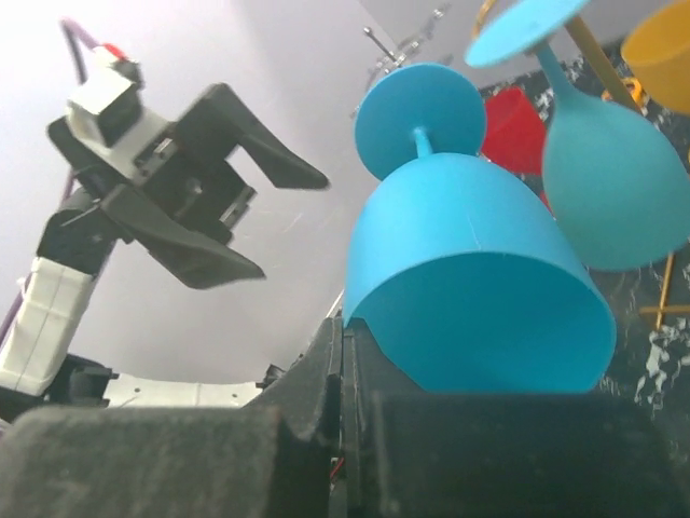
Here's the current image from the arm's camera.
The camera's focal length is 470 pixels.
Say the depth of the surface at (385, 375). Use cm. Approximately 9.5cm.
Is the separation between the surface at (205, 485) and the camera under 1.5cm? No
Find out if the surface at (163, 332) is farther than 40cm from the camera Yes
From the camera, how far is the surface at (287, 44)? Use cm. Depth: 93.5cm.
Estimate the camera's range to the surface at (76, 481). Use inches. Roughly 1.3in from the viewpoint.
